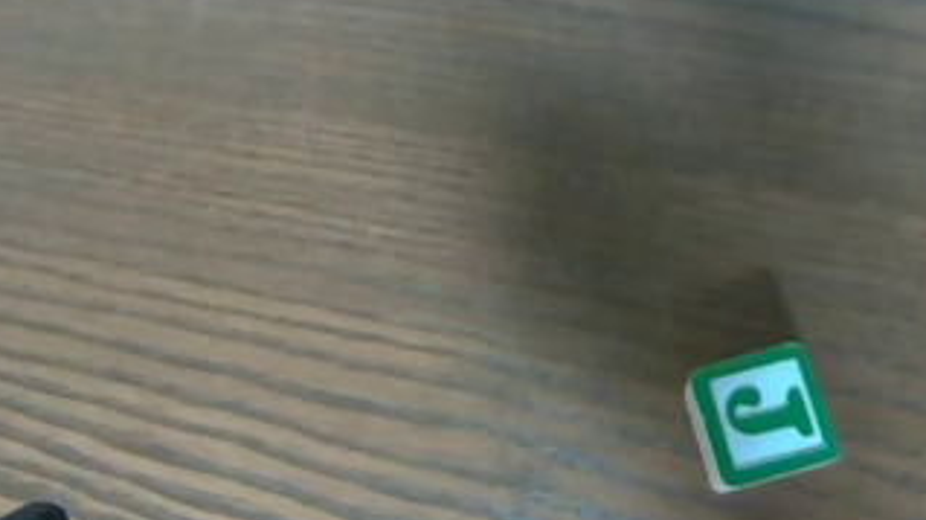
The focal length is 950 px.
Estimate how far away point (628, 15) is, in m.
0.30
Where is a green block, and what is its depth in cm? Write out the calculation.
Location: (756, 396)
Edges: (696, 435), (822, 399)
Span in pixels = sqrt((822 - 696)^2 + (435 - 399)^2) = 131 px
True span: about 3.2 cm
Depth = focal length * true span / span in pixels = 950 * 3.2 / 131 = 23.2 cm
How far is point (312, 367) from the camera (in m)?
0.28
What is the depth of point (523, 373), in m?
0.28
